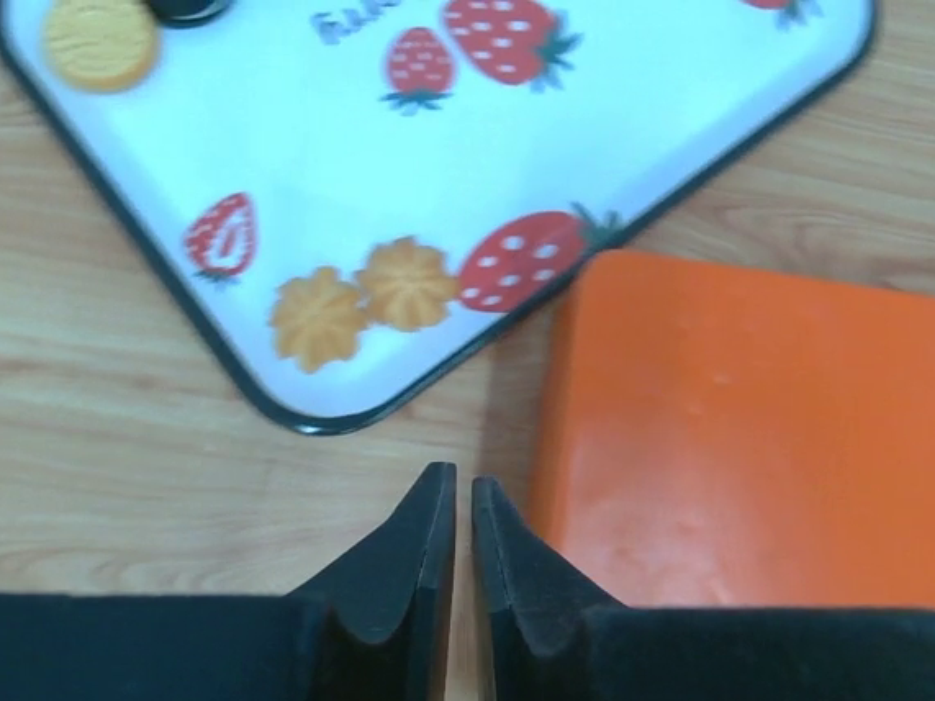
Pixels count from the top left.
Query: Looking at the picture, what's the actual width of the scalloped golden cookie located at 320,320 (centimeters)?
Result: About 4.0 cm.
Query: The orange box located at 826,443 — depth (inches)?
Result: About 10.0 in.
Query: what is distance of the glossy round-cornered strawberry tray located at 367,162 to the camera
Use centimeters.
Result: About 32.2 cm.
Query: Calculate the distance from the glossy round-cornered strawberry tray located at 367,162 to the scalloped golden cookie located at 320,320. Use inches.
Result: About 3.0 in.
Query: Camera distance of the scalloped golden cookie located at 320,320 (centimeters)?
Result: About 30.9 cm.
